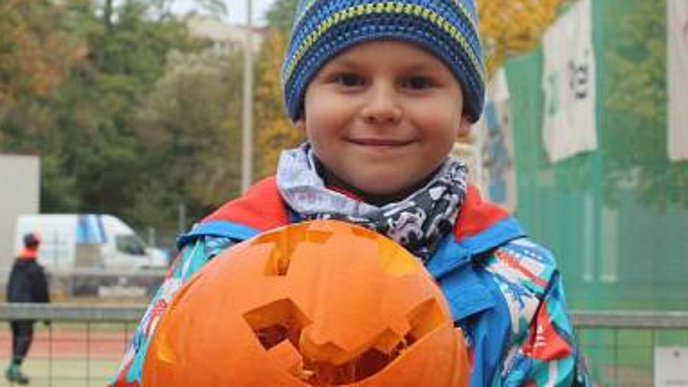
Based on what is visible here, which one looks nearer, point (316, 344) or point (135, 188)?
point (316, 344)

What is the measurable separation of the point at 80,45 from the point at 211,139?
7.65 meters

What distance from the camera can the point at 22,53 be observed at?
31.5 metres

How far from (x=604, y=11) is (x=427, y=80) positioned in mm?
11820

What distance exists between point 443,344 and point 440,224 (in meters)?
0.35

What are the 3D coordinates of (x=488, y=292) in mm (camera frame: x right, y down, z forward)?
(243, 166, 2038)

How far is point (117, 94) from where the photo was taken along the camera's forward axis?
61159mm

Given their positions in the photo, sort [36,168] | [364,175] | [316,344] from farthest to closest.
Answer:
[36,168] > [364,175] > [316,344]

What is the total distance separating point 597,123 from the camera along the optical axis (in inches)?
537

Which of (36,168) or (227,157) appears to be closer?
(36,168)

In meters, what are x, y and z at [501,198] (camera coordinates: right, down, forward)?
(2.47, 0.09, 19.06)

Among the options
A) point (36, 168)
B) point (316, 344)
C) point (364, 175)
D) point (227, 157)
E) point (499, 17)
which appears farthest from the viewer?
point (227, 157)

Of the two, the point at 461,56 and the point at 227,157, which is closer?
the point at 461,56

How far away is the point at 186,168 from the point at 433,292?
190 ft

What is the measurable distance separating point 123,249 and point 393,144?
40709 millimetres

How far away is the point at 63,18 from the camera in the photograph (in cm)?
6160

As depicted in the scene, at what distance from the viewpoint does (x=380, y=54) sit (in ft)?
6.94

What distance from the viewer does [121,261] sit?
41.7 metres

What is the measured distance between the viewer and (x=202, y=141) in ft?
194

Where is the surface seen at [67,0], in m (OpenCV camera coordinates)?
(-14.34, -9.99, 62.99)

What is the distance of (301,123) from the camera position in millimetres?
2398

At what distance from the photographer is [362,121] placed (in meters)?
2.12

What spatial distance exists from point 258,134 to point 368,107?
156 ft
